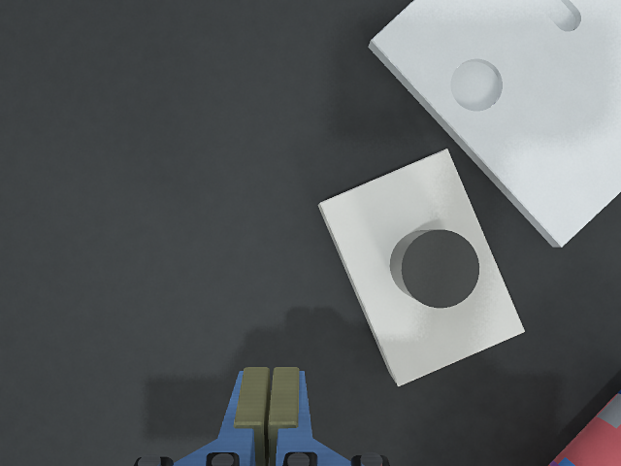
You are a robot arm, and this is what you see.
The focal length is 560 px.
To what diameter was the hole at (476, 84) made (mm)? about 20 millimetres
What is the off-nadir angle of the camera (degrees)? about 1°
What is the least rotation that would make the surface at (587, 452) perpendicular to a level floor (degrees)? about 9°
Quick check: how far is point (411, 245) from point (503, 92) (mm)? about 78 millimetres
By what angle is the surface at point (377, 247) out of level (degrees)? about 0°
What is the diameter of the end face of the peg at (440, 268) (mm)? about 24 millimetres
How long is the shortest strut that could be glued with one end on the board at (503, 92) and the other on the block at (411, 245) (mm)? about 10 millimetres
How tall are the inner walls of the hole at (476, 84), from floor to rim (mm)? about 3 millimetres
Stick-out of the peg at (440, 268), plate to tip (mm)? about 22 millimetres
